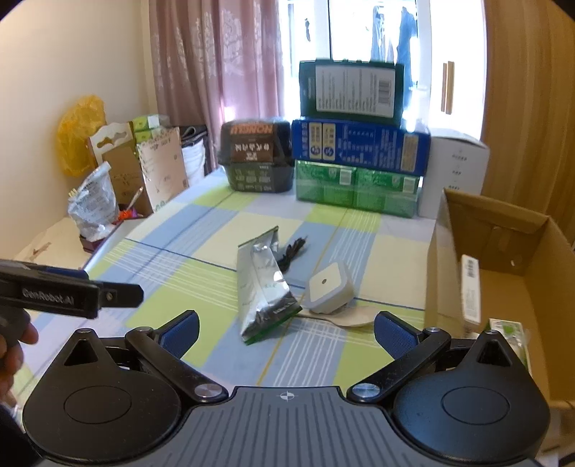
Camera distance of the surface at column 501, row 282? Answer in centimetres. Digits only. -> 34.2
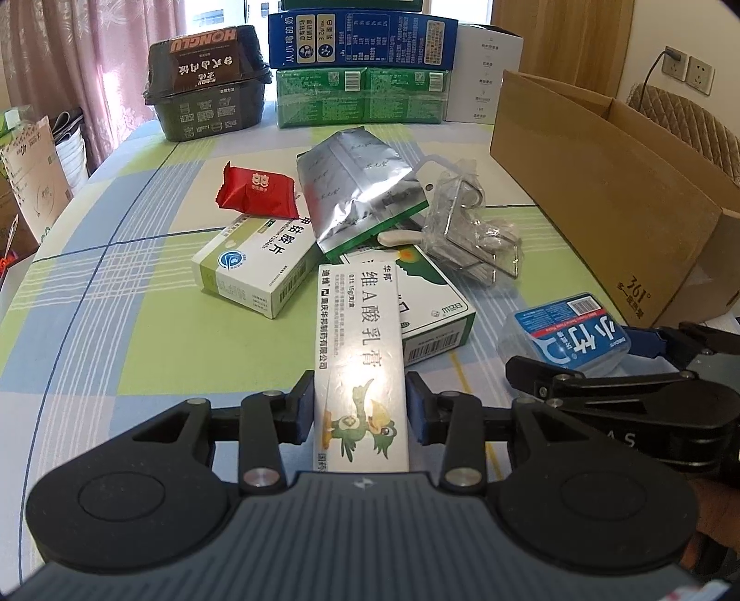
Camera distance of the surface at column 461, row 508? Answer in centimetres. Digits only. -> 5.1
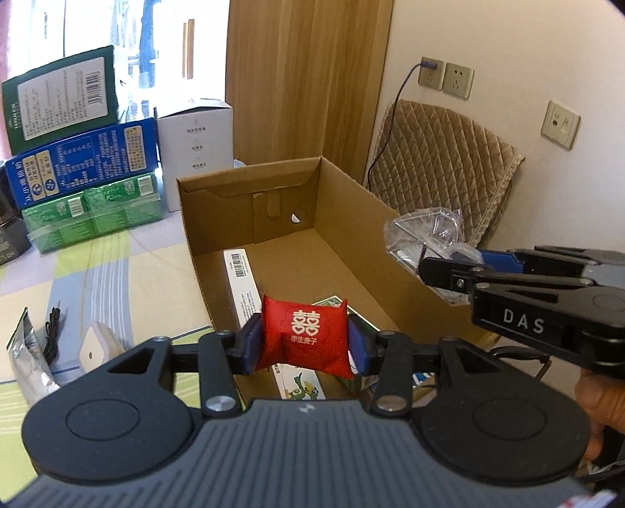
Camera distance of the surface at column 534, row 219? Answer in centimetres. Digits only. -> 52.7
